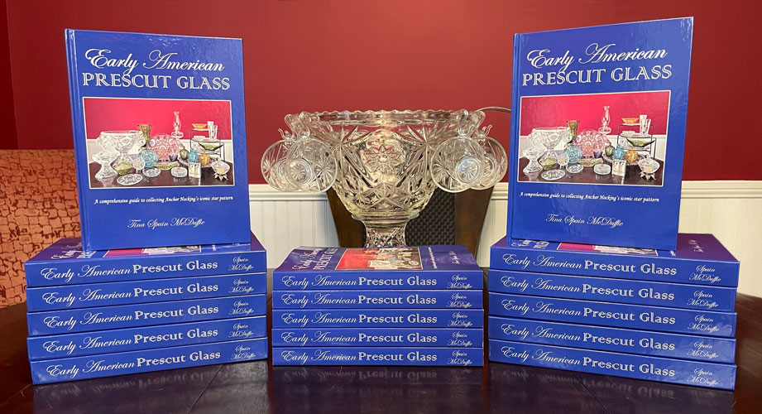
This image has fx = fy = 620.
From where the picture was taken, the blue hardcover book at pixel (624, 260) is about 722 millimetres away.
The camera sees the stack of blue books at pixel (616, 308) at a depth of 727 millimetres.
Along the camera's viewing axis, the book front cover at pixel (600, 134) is 756 millimetres out.
